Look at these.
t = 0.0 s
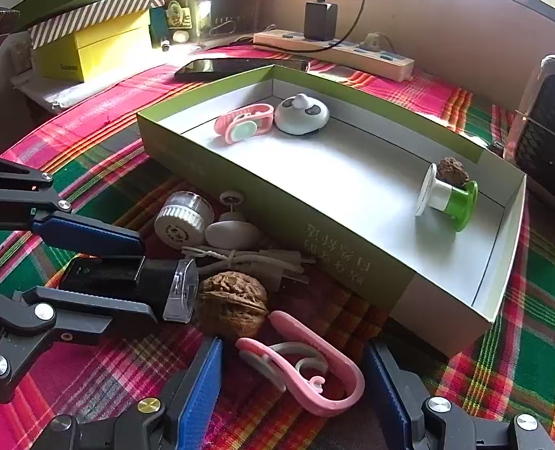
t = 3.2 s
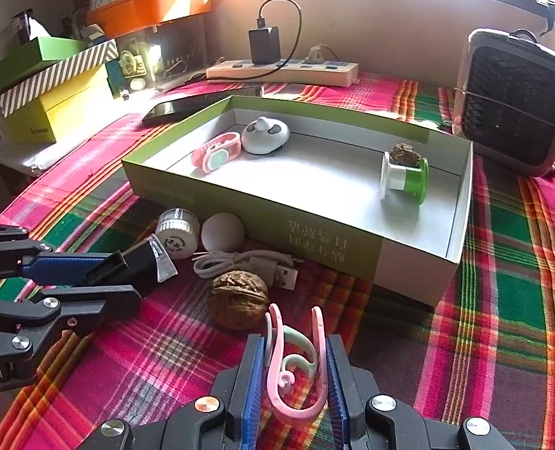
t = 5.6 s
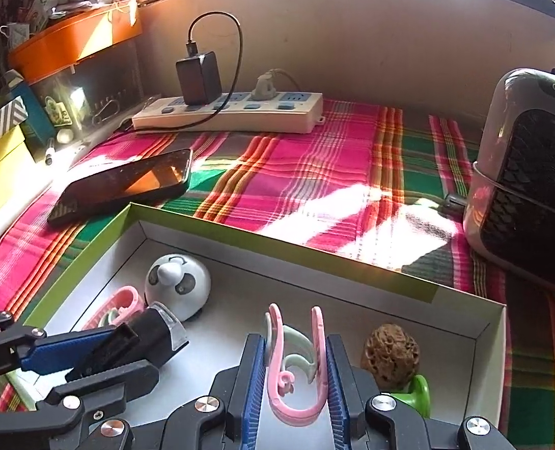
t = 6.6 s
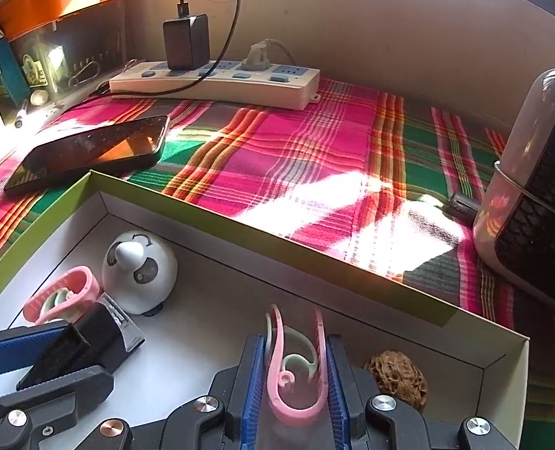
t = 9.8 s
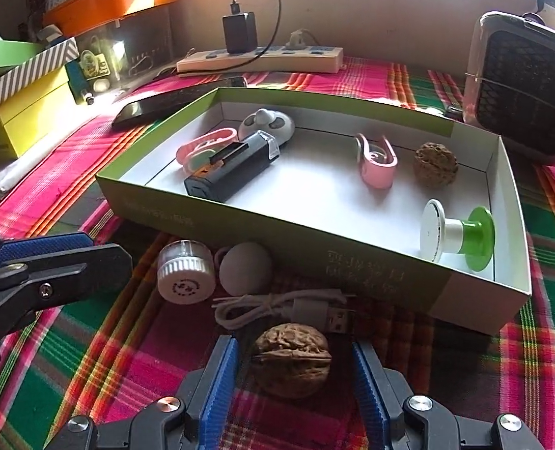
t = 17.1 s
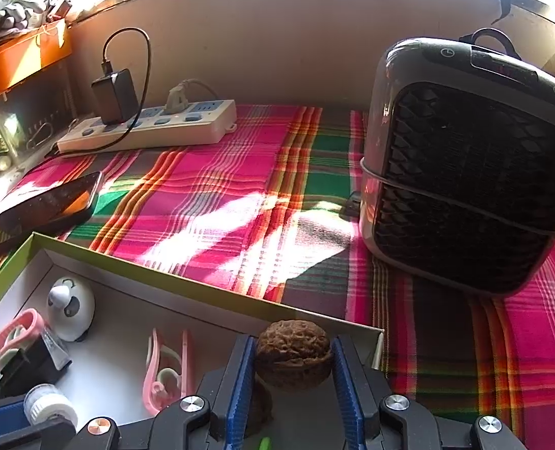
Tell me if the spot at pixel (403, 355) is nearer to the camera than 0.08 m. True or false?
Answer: False
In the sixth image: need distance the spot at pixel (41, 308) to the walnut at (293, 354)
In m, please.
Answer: 0.187
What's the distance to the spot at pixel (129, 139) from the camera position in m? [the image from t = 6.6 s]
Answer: 0.234
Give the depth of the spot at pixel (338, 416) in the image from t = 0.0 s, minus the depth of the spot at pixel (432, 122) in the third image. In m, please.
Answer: -0.248
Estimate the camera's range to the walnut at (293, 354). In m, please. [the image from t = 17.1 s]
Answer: 0.102
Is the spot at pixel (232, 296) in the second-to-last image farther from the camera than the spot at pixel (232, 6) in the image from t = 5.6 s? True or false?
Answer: False
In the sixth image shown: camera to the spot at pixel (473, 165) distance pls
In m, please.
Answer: 0.115
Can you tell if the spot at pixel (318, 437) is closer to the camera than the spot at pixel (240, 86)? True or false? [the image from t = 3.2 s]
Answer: True
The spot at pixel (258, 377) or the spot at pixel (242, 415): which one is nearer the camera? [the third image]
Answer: spot at pixel (242, 415)
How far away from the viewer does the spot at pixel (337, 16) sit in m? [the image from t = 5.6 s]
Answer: 0.363
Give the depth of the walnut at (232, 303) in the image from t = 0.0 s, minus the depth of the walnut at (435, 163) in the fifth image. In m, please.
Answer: -0.062
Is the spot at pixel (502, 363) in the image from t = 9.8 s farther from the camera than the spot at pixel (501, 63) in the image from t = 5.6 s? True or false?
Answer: False
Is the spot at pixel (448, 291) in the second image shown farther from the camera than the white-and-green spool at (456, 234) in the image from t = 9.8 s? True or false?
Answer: True
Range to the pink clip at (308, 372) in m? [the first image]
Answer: 0.106
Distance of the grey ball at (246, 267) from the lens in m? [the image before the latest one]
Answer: 0.133
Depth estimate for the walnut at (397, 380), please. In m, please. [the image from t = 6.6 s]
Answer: 0.092
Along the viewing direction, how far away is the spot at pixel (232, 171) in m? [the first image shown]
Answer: 0.154
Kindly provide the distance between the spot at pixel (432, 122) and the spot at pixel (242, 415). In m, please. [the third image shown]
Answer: 0.393
